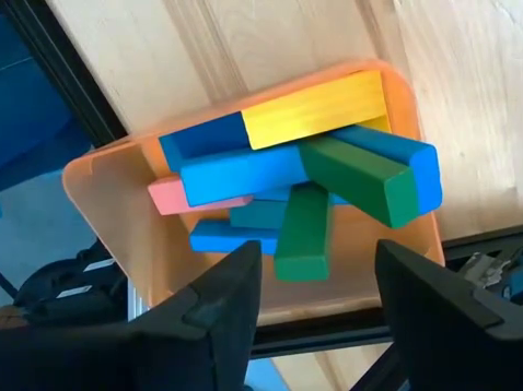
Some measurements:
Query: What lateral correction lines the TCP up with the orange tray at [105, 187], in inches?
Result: Maybe 4.7 inches to the left.
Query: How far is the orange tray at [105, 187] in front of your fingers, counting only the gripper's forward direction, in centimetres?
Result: Something like 10.4 centimetres.
